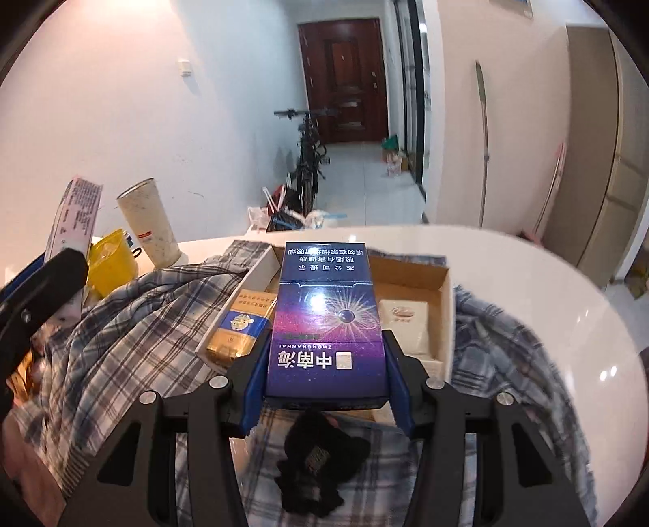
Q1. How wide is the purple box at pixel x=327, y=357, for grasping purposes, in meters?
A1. 0.048m

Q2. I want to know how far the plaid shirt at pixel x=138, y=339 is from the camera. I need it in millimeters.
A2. 277mm

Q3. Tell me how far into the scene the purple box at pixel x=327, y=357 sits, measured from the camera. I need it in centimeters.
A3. 9.7cm

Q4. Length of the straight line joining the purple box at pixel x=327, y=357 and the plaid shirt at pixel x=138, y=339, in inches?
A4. 13.0in

